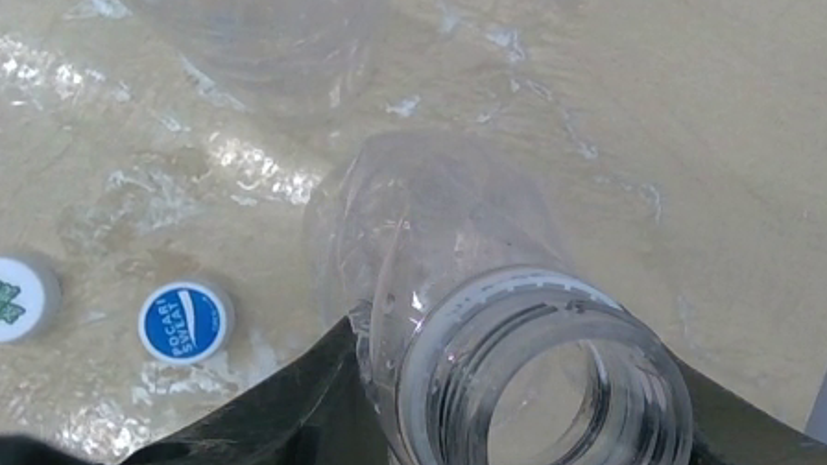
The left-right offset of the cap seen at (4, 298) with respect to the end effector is 0.166 m left.
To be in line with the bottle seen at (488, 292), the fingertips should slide 0.001 m left.
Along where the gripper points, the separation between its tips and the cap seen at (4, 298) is 0.054 m.
